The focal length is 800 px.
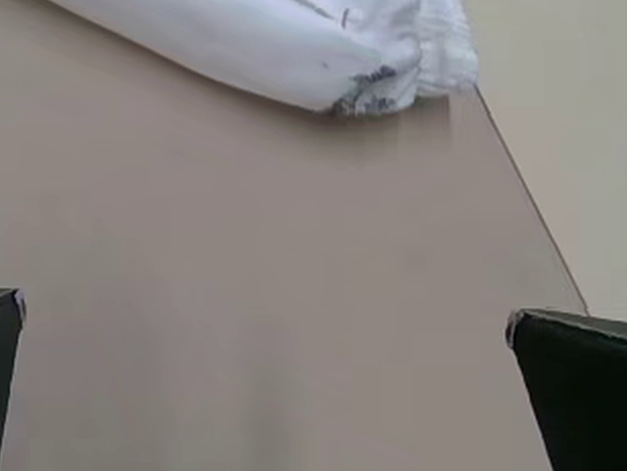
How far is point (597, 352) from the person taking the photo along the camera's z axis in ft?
0.28

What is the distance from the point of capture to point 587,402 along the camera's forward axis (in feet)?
0.29

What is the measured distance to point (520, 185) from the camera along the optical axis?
1.103ft

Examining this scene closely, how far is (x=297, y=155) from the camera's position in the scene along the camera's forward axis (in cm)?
27.2

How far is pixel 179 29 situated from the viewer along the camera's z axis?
0.806ft

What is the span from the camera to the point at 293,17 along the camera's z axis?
0.890 feet

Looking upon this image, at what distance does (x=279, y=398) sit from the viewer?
0.22 metres

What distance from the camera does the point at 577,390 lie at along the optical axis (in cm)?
9.0

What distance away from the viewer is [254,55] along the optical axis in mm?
256
